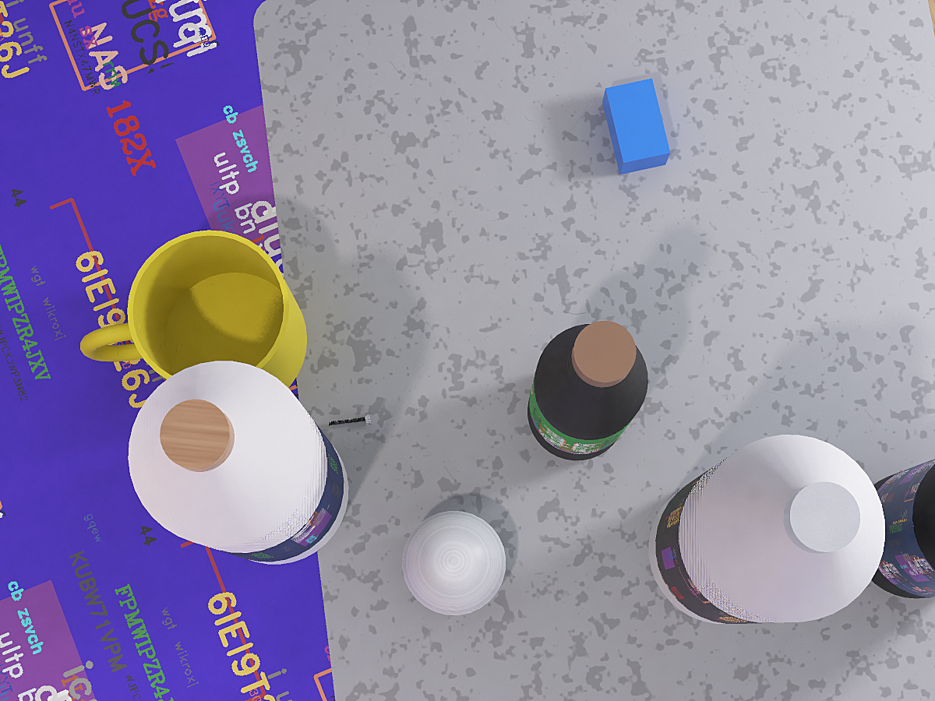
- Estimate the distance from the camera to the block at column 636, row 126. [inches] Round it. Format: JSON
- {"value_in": 42}
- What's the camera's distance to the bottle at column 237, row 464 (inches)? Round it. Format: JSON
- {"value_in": 30}
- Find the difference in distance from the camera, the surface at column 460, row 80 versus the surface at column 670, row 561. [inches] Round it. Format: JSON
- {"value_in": 6}
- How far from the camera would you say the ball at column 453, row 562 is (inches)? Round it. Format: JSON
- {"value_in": 39}
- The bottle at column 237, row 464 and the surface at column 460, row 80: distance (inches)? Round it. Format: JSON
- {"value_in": 16}
